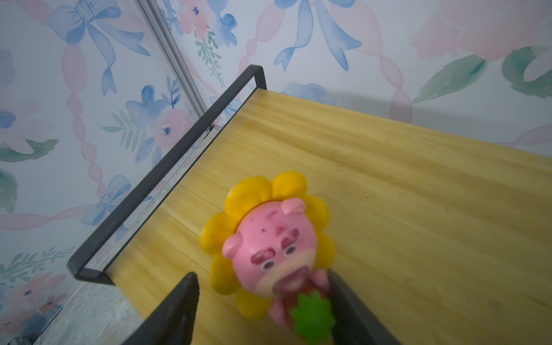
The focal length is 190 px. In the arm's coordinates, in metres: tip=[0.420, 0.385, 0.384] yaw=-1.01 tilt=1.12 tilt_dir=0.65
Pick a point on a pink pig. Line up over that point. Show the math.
Pink pig: pixel (271, 247)
Spot straight below the gripper: (258, 282)
Gap right in the picture: about 0.010 m
Gap up in the picture: about 0.007 m
Picture right, in the arm's axes = (cos(yaw), sin(yaw)) = (cos(-1.01), sin(-1.01)) = (0.532, -0.847)
Picture up, in the arm's axes = (-sin(yaw), cos(yaw)) = (0.847, 0.532)
Move = gap right * picture right + gap up * picture up = 0.010 * (0.532, -0.847) + 0.007 * (0.847, 0.532) = (0.011, -0.005) m
Goal = tip + move = (0.420, 0.385) + (0.011, -0.005) = (0.431, 0.380) m
Distance to move = sqrt(0.011^2 + (-0.005)^2) = 0.012 m
Already lined up (within 0.02 m)? 0.012 < 0.02, so yes
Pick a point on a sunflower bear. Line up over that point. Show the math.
Sunflower bear: pixel (279, 229)
Spot straight below the gripper: (258, 282)
Gap right in the picture: about 0.013 m
Gap up in the picture: about 0.013 m
Picture right, in the arm's axes = (cos(yaw), sin(yaw)) = (cos(-1.01), sin(-1.01)) = (0.532, -0.847)
Picture up, in the arm's axes = (-sin(yaw), cos(yaw)) = (0.847, 0.532)
Move = gap right * picture right + gap up * picture up = 0.013 * (0.532, -0.847) + 0.013 * (0.847, 0.532) = (0.018, -0.004) m
Goal = tip + move = (0.420, 0.385) + (0.018, -0.004) = (0.438, 0.381) m
Distance to move = sqrt(0.018^2 + (-0.004)^2) = 0.018 m
Already lined up (within 0.02 m)? 0.018 < 0.02, so yes
